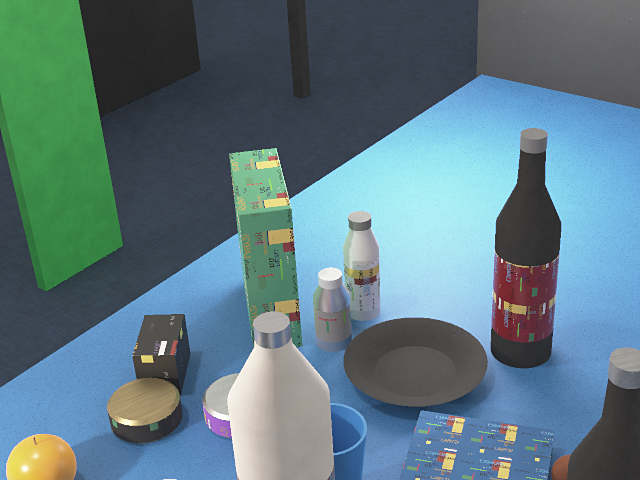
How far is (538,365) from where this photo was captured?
1.247 meters

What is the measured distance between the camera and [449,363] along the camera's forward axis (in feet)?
4.116

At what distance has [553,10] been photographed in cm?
189.6

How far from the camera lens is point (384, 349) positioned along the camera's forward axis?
1.282m

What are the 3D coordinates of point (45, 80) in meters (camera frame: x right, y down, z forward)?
(-0.737, -0.429, 2.707)

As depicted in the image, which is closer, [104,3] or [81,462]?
[81,462]

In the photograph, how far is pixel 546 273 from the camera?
117.7 cm

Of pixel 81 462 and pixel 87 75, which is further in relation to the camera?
pixel 87 75

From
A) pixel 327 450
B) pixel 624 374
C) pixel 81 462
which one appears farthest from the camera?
pixel 81 462

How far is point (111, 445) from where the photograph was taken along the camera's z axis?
116.5cm

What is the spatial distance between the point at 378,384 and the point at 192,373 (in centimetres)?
23.7

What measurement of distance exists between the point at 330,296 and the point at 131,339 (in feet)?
0.932

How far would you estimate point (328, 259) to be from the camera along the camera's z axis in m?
1.485

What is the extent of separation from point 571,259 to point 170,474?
665 millimetres

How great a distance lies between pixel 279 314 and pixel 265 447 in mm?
112

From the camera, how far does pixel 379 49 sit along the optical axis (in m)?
4.463

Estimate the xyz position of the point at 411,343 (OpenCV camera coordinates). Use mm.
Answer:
(117, 133, 1291)
